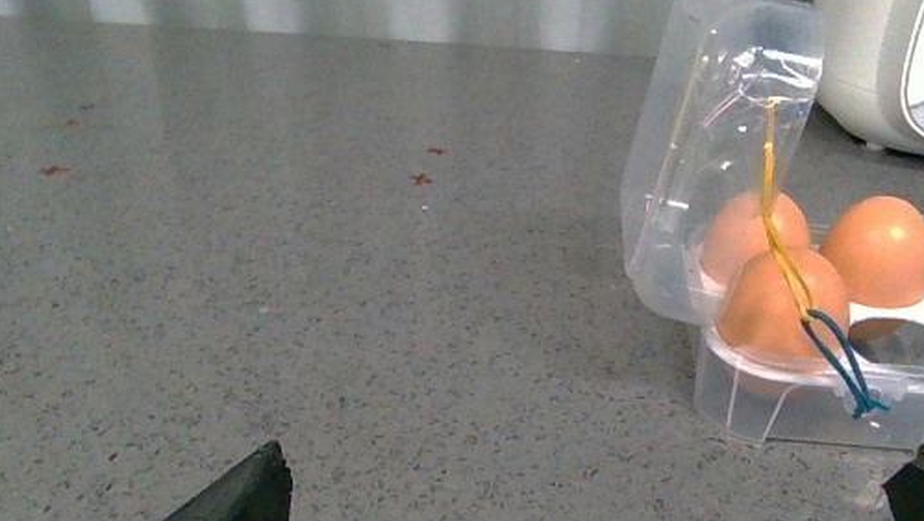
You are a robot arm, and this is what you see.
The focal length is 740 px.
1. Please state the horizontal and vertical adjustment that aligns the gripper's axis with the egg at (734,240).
The gripper should go 6 cm right and 4 cm down.
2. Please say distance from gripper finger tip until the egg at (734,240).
17 cm, roughly.
